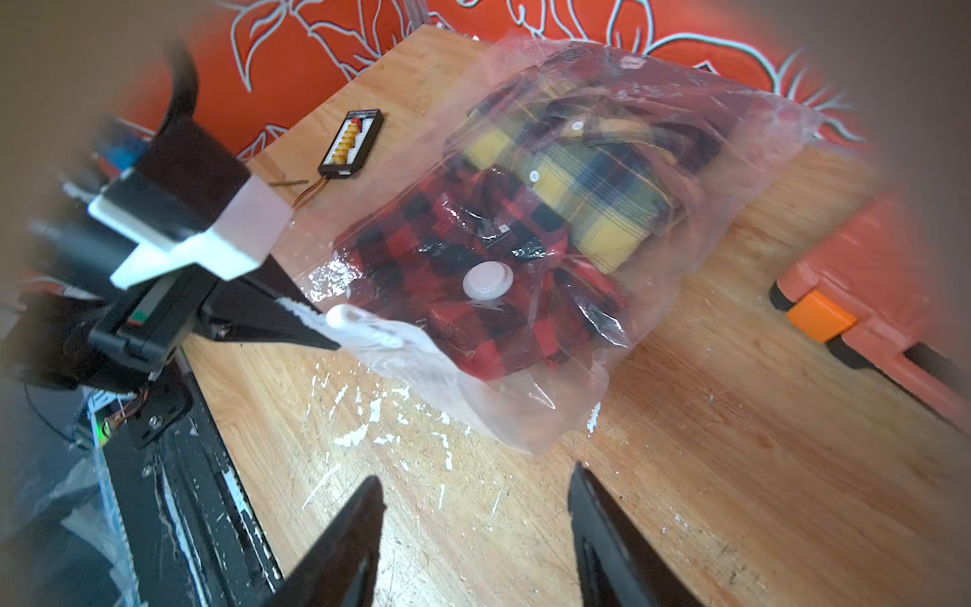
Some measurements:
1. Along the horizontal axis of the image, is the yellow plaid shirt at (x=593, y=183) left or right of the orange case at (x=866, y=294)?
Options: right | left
left
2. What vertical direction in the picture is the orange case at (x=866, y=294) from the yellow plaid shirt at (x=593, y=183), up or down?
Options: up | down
down
